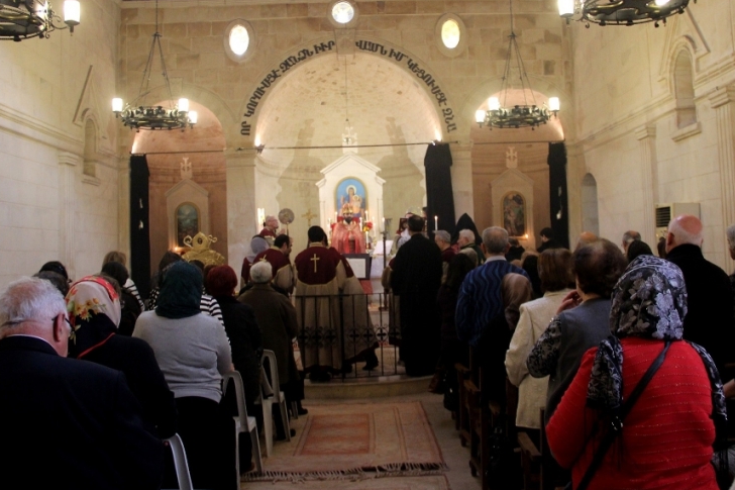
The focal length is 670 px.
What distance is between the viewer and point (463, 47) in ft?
41.5

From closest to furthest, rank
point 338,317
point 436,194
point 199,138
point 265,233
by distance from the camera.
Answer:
1. point 338,317
2. point 265,233
3. point 436,194
4. point 199,138

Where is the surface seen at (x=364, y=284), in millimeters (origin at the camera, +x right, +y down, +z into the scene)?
(-40, 656, 11131)

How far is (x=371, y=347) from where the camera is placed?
7059mm

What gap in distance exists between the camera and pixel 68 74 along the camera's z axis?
10.8 meters

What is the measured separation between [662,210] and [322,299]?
16.1ft

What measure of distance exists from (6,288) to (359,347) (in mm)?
5319

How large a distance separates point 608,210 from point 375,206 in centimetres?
613

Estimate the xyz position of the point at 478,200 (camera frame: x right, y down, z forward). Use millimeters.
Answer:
(2564, -1030, 15367)

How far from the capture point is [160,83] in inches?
502

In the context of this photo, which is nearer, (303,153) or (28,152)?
(28,152)

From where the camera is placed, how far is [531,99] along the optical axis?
13.9m

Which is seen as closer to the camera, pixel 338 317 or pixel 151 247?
pixel 338 317

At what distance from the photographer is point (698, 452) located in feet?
5.83

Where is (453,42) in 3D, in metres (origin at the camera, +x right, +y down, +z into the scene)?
(1.66, -3.88, 12.70)

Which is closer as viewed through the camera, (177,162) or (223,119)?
(223,119)

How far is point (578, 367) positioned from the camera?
2190 mm

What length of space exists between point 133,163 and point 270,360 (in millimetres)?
8829

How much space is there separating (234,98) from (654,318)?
38.8 feet

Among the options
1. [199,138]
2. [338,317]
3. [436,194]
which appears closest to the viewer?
[338,317]

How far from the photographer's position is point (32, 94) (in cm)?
966

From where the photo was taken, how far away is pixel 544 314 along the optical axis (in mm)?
2922

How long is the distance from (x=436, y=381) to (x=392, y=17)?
29.0 ft
